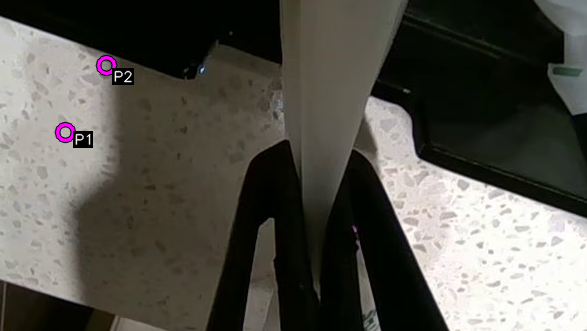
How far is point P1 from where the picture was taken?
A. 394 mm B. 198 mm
B
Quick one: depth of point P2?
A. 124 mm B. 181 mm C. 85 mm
B
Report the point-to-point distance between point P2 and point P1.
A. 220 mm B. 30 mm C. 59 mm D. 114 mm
B
